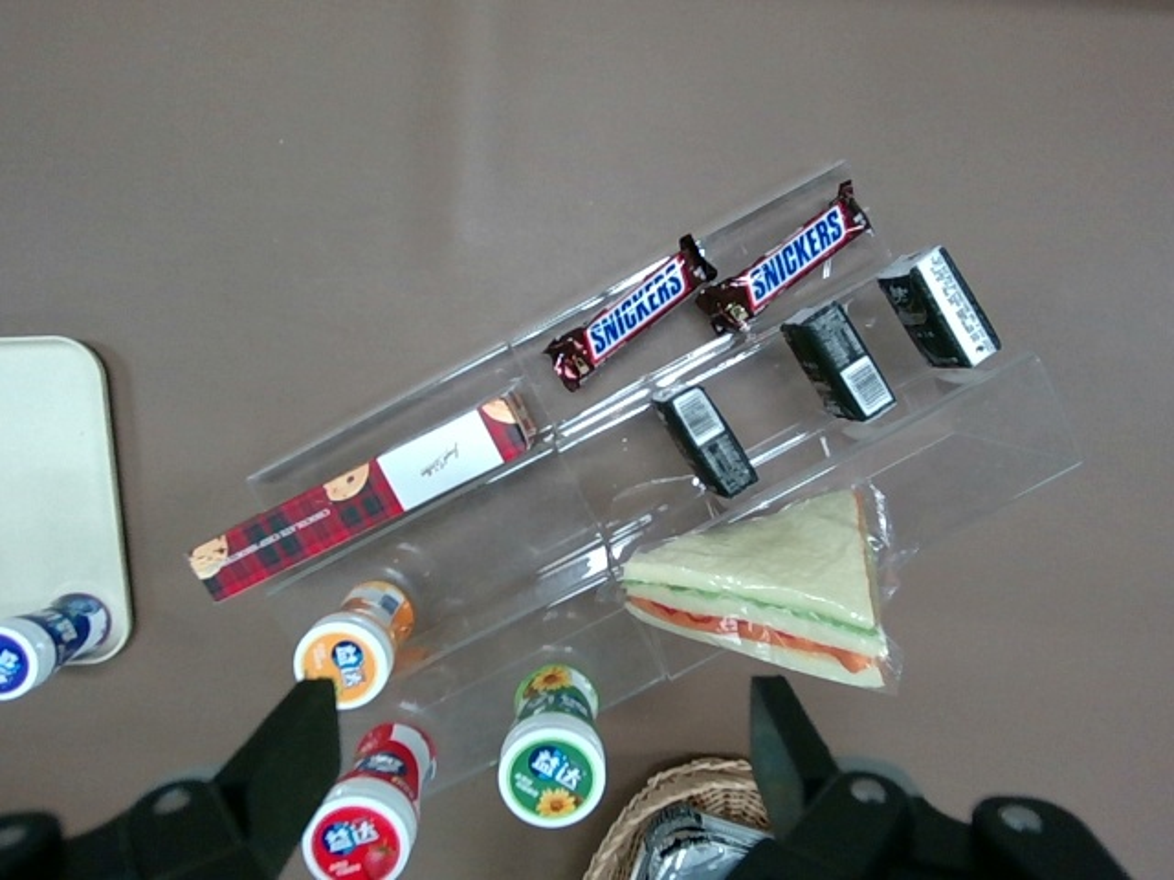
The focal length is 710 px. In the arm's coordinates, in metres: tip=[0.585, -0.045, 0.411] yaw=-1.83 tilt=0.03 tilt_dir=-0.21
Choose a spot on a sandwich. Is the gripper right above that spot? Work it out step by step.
Sandwich: at (773, 587)
Where the gripper would land: (586, 458)
Error right in the picture: about 0.095 m
Error up in the picture: about -0.040 m
Picture right, in the arm's axes = (cos(yaw), sin(yaw)) = (cos(-1.83), sin(-1.83)) = (-0.256, -0.967)
Picture up, in the arm's axes = (-sin(yaw), cos(yaw)) = (0.967, -0.256)
Move = error right * picture right + error up * picture up = 0.095 * (-0.256, -0.967) + (-0.040) * (0.967, -0.256) = (-0.063, -0.082) m
New position = tip + move = (0.585, -0.045) + (-0.063, -0.082) = (0.522, -0.127) m
Length of the move = sqrt((-0.063)^2 + (-0.082)^2) = 0.103 m
Lined up (within 0.02 m)? 0.103 >= 0.02, so no
